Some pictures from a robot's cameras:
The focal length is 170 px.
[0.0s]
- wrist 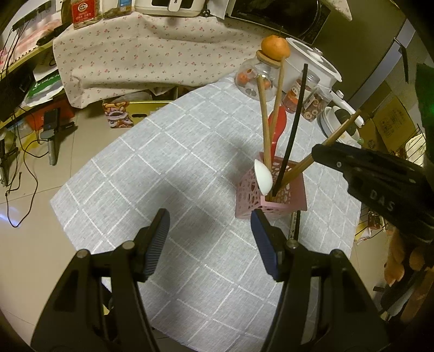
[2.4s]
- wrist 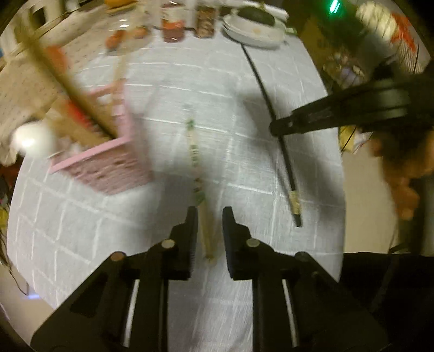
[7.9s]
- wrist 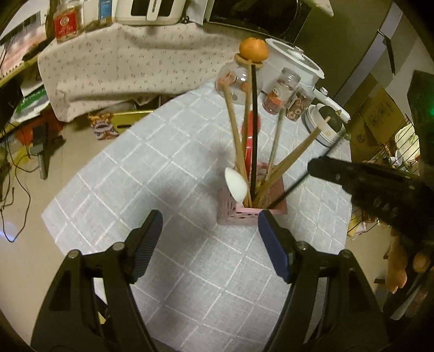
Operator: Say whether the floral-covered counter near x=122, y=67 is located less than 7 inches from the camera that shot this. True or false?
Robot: False.
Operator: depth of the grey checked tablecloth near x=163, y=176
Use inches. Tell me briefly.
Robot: Close to 11.4 inches.
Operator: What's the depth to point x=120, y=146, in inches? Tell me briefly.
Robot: 11.7 inches from the camera.
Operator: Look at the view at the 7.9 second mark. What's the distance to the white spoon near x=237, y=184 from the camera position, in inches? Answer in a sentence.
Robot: That's 6.7 inches.
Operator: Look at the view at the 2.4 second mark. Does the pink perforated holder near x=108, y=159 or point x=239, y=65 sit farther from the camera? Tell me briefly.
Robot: point x=239, y=65
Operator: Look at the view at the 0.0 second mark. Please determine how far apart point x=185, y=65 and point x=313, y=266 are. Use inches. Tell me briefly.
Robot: Estimated: 25.2 inches.
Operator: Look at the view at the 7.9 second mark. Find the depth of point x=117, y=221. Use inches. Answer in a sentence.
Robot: It's roughly 9.1 inches from the lens.
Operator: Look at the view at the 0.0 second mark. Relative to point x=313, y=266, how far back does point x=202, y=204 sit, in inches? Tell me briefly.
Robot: Roughly 8.2 inches.
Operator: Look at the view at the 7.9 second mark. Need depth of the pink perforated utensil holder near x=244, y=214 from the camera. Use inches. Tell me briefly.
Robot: Close to 8.3 inches.
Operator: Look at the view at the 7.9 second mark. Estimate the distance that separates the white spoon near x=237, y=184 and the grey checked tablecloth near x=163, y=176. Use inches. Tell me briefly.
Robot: Somewhere around 6.5 inches.
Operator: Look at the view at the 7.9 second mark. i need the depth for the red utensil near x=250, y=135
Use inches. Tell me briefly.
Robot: Approximately 8.0 inches.
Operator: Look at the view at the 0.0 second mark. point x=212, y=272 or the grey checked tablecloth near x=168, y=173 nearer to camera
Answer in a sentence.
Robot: The closer one is point x=212, y=272.
